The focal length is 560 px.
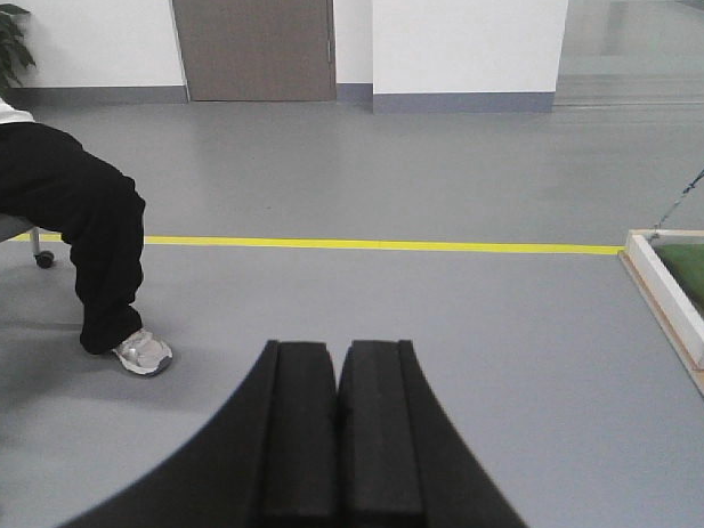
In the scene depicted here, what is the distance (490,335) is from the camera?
4.879 ft

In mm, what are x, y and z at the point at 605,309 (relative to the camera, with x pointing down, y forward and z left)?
(122, 1561, -687)

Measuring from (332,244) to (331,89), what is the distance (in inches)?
66.32

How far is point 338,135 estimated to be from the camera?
9.272 feet

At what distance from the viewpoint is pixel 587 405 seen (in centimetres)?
128.1

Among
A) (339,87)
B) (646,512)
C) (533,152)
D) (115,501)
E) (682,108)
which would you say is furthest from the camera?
(339,87)

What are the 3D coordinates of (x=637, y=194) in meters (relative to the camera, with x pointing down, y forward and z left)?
(-0.261, 2.123, -1.060)

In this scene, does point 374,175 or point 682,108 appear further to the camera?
point 682,108

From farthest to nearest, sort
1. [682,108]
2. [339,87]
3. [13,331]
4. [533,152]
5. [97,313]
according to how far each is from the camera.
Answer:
[339,87] → [682,108] → [533,152] → [13,331] → [97,313]

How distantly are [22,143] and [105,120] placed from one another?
220.3 centimetres

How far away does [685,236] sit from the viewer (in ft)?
5.560

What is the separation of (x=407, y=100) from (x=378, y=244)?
1425 millimetres

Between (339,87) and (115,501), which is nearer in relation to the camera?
(115,501)

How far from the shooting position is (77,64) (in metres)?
3.412

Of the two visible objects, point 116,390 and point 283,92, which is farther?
point 283,92

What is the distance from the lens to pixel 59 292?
1.735 metres

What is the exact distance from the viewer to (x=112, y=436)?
1.260m

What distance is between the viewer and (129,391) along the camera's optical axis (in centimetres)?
137.2

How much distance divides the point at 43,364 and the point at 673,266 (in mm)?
1711

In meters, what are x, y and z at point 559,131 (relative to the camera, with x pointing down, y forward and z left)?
(-0.637, 2.710, -0.996)

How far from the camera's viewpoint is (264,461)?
9.2 cm

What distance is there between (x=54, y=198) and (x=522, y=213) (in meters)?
1.506

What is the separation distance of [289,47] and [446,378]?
8.052 feet
